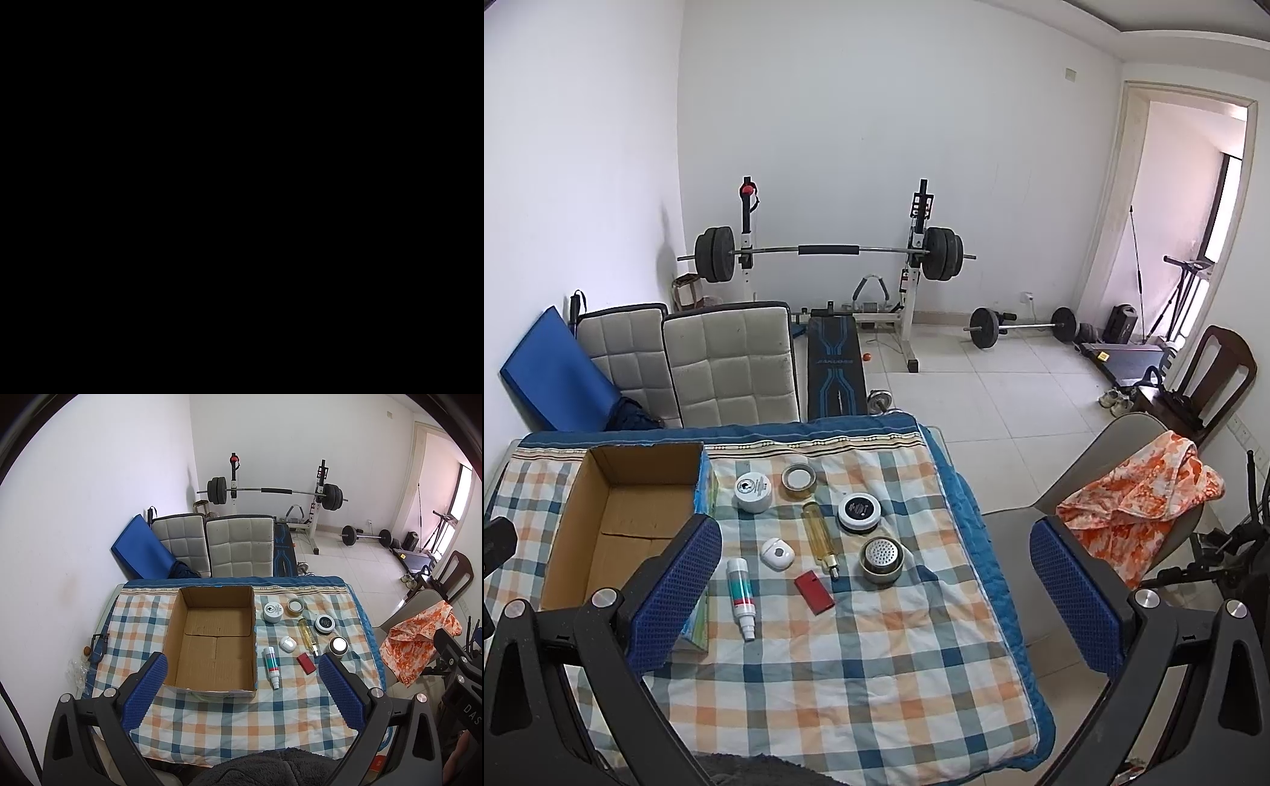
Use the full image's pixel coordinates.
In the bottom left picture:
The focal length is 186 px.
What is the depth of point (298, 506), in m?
2.182
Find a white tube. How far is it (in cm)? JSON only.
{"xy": [271, 667], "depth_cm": 54.1}
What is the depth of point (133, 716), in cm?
6.3
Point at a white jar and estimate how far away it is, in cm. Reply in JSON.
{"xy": [273, 613], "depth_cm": 65.8}
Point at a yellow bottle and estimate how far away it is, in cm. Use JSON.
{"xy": [308, 636], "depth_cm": 62.3}
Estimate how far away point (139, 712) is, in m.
0.069
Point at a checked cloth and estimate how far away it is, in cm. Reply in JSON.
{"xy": [229, 723], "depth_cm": 44.3}
